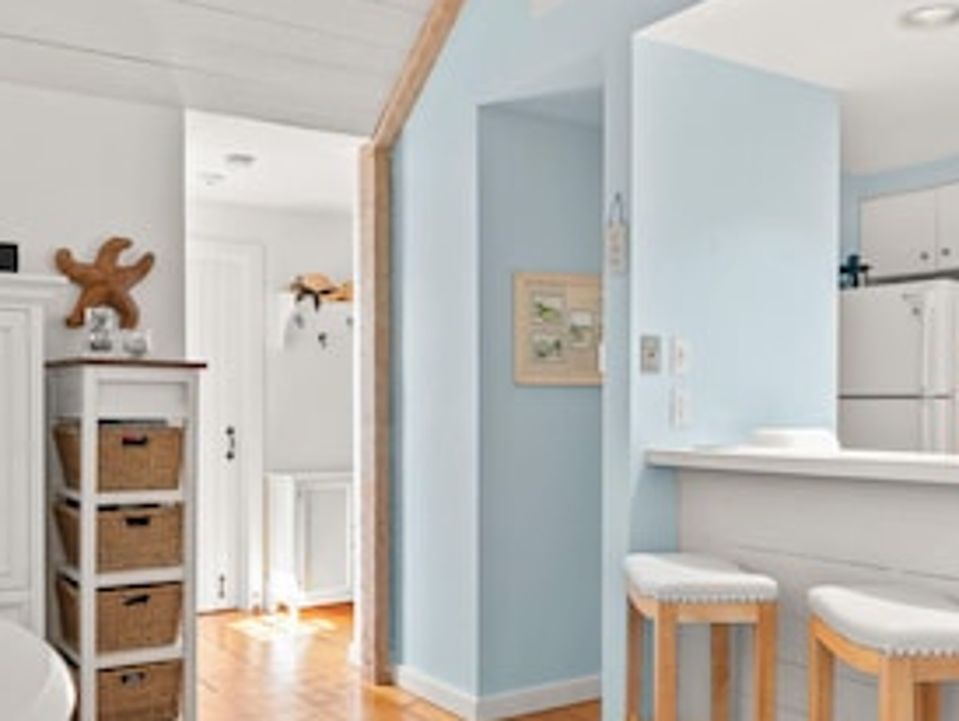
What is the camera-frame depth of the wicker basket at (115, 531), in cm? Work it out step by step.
Opposite edges: (55, 536), (185, 537)
True size across the view: about 39.3 cm
Size in the image = sqrt((185 - 55)^2 + (537 - 536)^2) = 130 px
Focal length: about 1080 px
Depth = focal length * true size / size in the image = 1080 * 39.3 / 130 = 326.5 cm
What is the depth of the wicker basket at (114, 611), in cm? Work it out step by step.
Opposite edges: (55, 611), (183, 616)
True size across the view: about 38.8 cm
Size in the image = sqrt((183 - 55)^2 + (616 - 611)^2) = 128 px
Depth = focal length * true size / size in the image = 1080 * 38.8 / 128 = 327.4 cm
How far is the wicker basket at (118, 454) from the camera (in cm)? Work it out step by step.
Opposite edges: (53, 456), (185, 456)
True size across the view: about 39.8 cm
Size in the image = 185 - 53 = 132 px
Depth = focal length * true size / size in the image = 1080 * 39.8 / 132 = 325.6 cm
